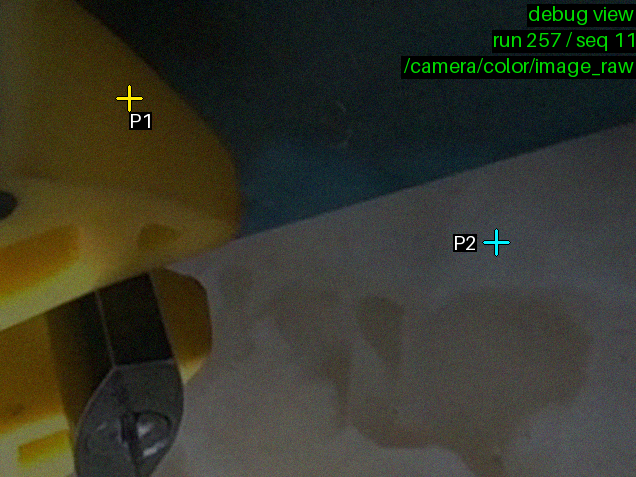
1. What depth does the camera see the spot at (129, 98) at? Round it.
10 cm
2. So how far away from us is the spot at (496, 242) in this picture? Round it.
14 cm
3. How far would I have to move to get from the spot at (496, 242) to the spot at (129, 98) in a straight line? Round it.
6 cm
